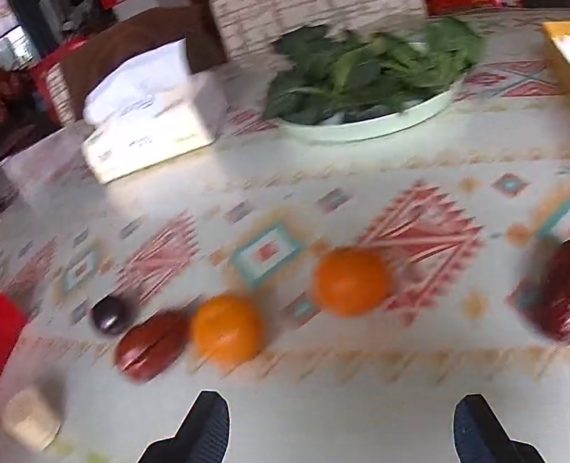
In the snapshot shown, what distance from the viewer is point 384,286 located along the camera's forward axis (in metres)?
0.190

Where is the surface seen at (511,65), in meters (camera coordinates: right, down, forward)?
(0.206, -0.164, 0.353)

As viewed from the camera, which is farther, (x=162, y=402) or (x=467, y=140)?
(x=467, y=140)

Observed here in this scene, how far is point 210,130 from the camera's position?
418 millimetres

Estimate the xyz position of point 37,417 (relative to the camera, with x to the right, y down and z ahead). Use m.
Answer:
(-0.150, 0.102, 0.211)

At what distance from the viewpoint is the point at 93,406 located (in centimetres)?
22.7

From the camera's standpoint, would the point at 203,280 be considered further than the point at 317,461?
Yes

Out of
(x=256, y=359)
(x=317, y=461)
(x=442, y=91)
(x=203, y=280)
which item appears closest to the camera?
(x=317, y=461)

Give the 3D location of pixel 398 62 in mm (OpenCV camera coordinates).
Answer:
(82, -130, 306)

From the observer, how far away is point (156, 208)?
0.370 metres

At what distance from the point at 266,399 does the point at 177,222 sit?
0.185m

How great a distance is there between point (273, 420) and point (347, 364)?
42 mm

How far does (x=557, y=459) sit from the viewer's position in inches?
4.75

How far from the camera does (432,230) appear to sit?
0.759 feet

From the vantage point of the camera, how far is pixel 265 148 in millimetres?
375

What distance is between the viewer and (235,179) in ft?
1.153

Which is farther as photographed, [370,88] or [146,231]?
[146,231]

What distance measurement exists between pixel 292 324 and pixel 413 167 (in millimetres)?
137

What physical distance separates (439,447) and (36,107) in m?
4.073

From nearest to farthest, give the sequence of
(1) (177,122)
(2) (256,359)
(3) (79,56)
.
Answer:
(2) (256,359)
(1) (177,122)
(3) (79,56)

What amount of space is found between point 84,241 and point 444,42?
34.9 centimetres

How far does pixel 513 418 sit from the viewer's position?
0.460 ft

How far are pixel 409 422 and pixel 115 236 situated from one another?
29.4cm
